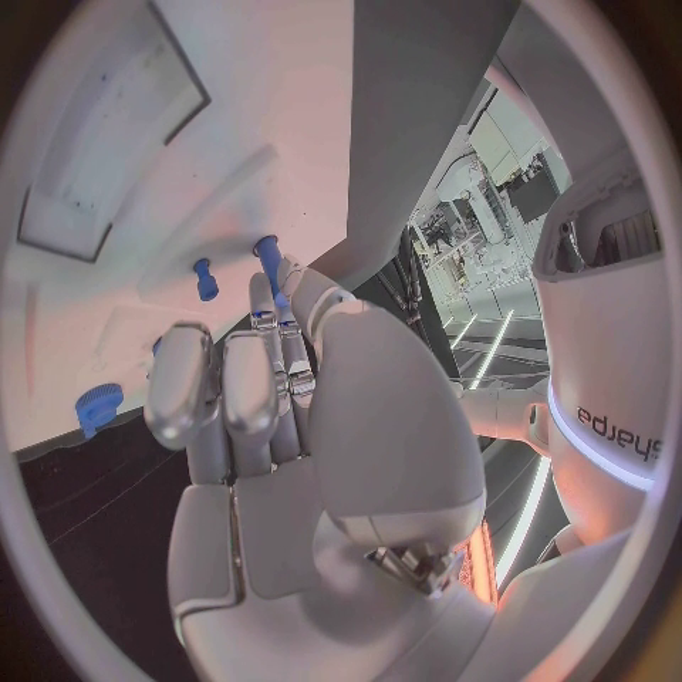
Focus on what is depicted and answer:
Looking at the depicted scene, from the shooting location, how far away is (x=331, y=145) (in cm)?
9.7

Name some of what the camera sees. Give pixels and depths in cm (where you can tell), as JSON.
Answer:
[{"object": "board", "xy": [213, 158], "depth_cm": 6.0}, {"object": "gear", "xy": [97, 407]}]

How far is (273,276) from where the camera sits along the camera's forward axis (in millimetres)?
128

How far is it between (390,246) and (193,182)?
44.3 centimetres

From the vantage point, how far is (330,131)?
0.284ft

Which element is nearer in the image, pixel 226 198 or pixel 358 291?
pixel 226 198

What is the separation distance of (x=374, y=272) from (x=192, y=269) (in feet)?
1.86

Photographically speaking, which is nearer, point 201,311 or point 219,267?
point 219,267

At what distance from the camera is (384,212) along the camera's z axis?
0.24m

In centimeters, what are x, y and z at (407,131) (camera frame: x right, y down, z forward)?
(5.9, -13.6, 11.4)

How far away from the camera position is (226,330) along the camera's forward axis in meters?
0.24

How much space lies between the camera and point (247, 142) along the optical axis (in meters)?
0.07

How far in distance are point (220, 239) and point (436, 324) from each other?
147.4 centimetres

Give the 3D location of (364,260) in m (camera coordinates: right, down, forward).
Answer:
(0.066, -0.138, 0.402)

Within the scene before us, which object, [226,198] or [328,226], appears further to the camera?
[328,226]

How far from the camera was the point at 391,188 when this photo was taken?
0.616 ft

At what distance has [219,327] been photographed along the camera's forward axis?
0.690 ft

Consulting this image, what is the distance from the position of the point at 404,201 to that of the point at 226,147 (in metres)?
0.25
